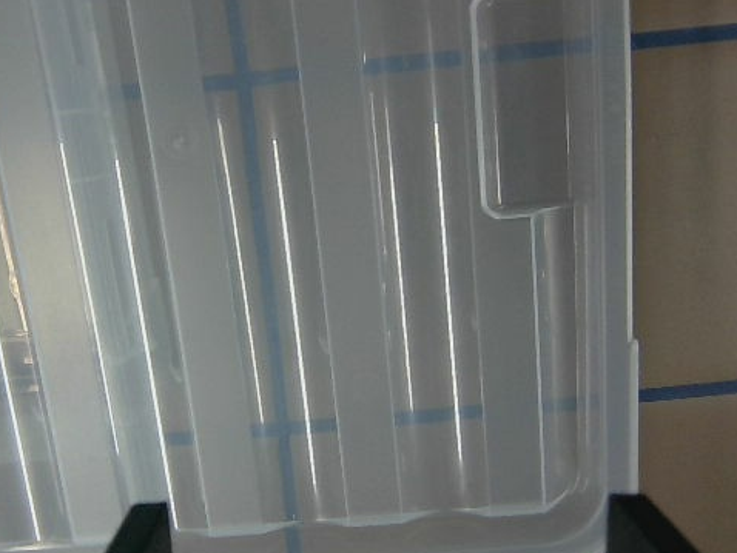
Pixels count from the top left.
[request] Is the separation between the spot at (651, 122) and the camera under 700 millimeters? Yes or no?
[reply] Yes
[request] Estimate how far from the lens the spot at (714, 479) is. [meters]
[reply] 0.54 meters
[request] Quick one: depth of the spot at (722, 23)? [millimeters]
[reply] 455 millimeters
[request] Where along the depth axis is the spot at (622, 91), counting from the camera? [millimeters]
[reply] 282 millimeters
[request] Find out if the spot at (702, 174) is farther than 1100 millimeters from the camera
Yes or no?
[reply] No
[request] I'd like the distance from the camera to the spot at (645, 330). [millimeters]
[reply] 504 millimeters
